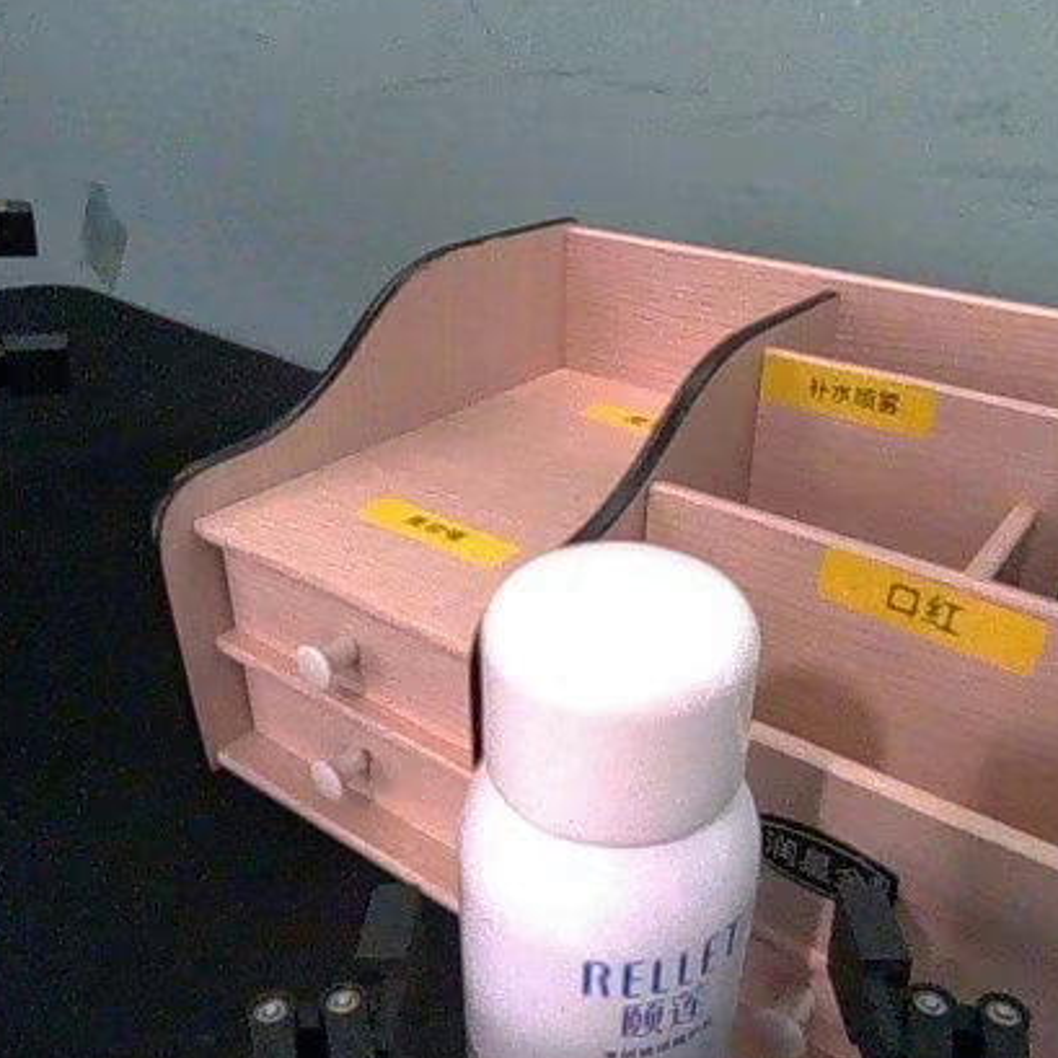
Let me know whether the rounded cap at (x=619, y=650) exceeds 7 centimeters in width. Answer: nope
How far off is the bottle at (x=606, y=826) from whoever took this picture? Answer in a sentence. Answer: The distance from the camera to the bottle at (x=606, y=826) is 12.7 centimeters.
